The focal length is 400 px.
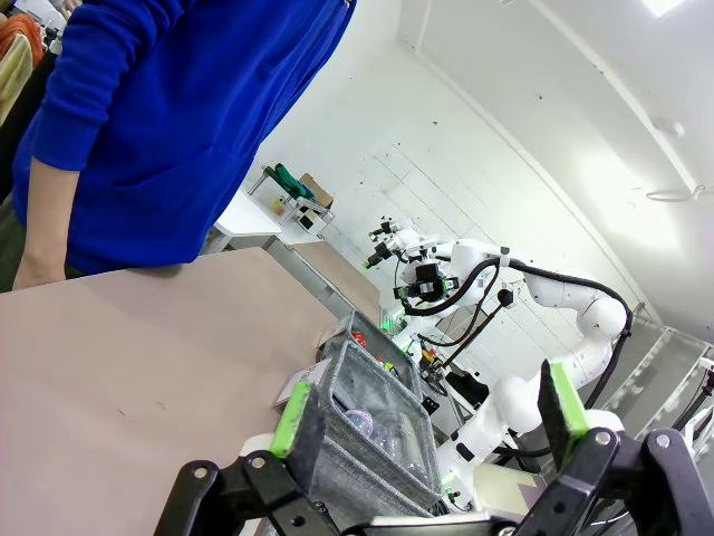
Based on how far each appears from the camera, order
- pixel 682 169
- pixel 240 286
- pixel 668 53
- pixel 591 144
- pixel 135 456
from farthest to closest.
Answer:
pixel 591 144 > pixel 682 169 > pixel 668 53 > pixel 240 286 > pixel 135 456

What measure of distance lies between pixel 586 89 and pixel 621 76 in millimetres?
373

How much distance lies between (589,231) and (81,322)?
416.4cm

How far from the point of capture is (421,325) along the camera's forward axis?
89.23 inches

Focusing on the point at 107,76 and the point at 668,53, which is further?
the point at 668,53

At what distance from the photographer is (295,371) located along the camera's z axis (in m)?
0.699

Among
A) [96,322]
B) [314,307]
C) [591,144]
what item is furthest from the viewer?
[591,144]

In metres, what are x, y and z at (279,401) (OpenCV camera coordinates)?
(-0.113, 0.184, 0.559)

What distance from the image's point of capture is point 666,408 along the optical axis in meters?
2.586

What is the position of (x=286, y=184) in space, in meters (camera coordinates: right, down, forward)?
(-0.377, -0.474, 2.086)

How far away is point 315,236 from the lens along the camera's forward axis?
2750 millimetres

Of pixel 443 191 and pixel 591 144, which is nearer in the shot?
pixel 591 144

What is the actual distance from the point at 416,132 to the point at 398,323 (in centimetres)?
192.5

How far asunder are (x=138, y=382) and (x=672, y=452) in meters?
0.440

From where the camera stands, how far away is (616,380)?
3.341 metres

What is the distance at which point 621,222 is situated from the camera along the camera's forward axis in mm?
3021

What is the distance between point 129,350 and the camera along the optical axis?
40.4cm

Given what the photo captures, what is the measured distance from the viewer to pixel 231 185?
58.7 cm

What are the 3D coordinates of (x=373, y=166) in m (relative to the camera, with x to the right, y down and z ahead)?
(0.144, -0.983, 3.619)

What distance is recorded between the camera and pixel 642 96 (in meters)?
1.798

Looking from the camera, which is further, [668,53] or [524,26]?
[524,26]

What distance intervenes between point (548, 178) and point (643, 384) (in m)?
2.179

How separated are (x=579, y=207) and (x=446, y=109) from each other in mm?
1587
